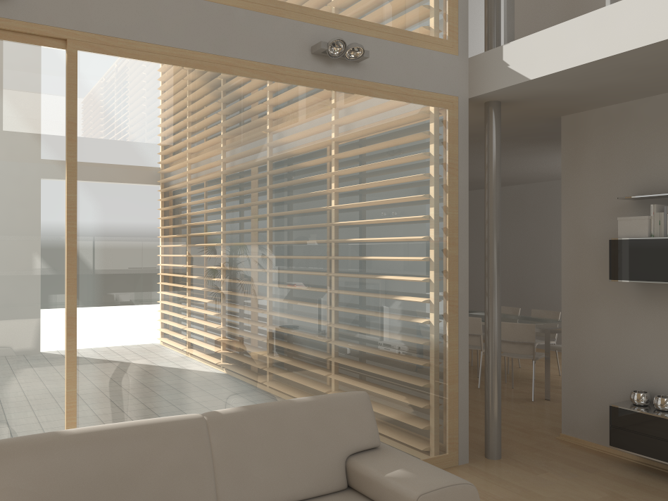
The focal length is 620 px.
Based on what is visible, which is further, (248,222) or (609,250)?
(609,250)

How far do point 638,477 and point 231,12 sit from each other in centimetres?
408

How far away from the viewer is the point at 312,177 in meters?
3.94

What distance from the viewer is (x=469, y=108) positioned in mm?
4942

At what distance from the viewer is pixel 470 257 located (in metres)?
11.5

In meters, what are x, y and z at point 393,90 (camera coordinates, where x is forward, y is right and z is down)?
(4.27, 0.41, -1.10)

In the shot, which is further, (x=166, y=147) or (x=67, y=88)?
(x=166, y=147)

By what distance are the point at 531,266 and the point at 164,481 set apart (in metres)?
8.75

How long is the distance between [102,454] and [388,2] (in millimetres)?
3329

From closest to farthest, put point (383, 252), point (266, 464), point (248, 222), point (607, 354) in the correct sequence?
point (266, 464) < point (248, 222) < point (383, 252) < point (607, 354)

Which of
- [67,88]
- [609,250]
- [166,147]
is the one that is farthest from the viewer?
[609,250]

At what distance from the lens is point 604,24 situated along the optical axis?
12.1 ft

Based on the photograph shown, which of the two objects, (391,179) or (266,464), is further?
(391,179)

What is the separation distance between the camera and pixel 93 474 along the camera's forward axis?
2.42 metres

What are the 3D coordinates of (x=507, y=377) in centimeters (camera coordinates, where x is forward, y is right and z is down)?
(781, 216, 159)

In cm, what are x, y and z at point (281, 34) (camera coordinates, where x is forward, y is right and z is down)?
(383, -32, -133)

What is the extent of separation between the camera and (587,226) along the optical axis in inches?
198

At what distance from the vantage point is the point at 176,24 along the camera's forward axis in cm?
348

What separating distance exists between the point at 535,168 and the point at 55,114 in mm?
6761

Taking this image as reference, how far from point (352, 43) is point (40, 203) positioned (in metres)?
2.08

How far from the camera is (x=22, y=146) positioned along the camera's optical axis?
3095 mm

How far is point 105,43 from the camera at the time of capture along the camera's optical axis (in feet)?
10.8

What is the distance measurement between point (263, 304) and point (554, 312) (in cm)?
534
